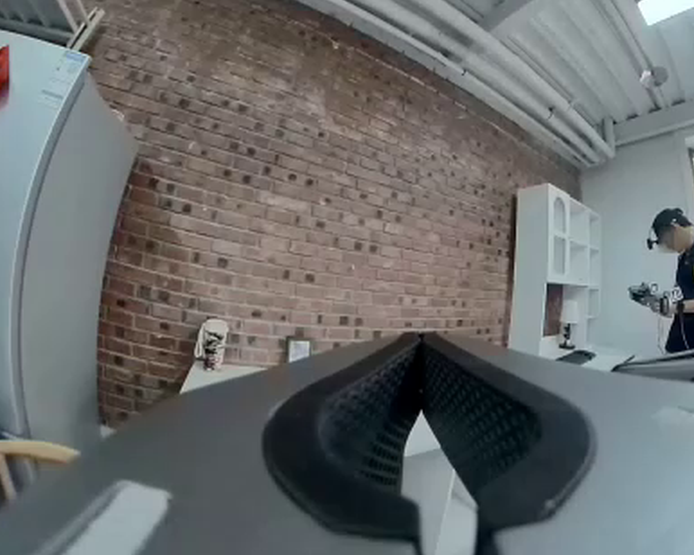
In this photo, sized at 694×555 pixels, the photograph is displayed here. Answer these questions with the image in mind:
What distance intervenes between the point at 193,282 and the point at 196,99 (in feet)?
2.366

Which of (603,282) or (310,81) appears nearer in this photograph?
(310,81)

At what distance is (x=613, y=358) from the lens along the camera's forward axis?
1.355 meters

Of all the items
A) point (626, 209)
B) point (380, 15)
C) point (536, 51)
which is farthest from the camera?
point (626, 209)

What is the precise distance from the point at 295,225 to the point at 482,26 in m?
1.563

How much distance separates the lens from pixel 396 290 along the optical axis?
4.390 ft

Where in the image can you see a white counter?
(213, 378)

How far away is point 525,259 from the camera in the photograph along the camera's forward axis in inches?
58.23

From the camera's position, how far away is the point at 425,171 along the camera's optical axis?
133.3 cm

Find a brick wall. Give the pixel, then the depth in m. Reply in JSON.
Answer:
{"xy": [302, 146], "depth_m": 1.109}

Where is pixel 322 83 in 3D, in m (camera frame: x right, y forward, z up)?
(-0.158, 1.094, 0.895)

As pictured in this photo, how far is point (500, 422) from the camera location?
0.068 metres

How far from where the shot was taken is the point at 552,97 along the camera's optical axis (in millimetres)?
1160

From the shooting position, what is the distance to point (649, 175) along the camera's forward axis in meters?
1.319

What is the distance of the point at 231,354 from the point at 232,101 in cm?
101.6

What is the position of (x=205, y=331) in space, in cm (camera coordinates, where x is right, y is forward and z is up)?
(-49.4, 97.3, -20.0)

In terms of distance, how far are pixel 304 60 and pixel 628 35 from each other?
80.39 inches

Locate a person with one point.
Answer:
(693, 284)

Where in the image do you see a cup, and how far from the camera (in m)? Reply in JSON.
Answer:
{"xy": [209, 342], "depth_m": 0.976}

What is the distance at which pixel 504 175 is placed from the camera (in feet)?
5.128

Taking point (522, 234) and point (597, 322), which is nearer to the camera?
point (522, 234)
